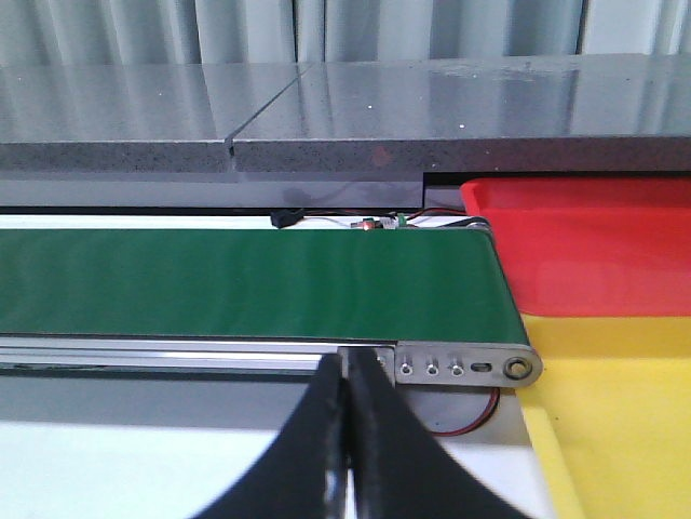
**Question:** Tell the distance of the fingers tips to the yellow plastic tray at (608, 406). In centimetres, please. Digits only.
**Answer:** 29.4

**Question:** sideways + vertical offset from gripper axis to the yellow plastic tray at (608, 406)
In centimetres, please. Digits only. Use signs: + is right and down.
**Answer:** (16.8, 14.7)

